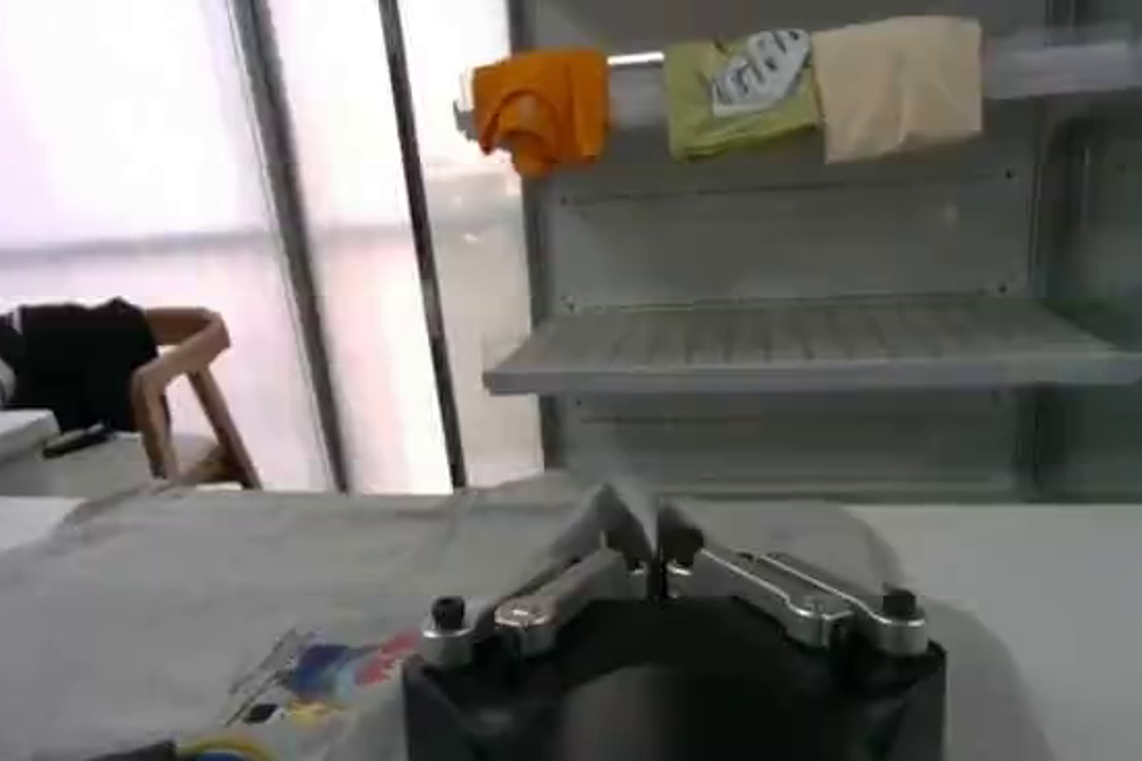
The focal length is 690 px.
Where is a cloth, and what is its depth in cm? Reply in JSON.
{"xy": [900, 65], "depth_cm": 81.8}
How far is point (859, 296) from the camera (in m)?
1.261
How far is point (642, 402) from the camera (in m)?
1.349
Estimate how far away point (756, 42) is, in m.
0.847
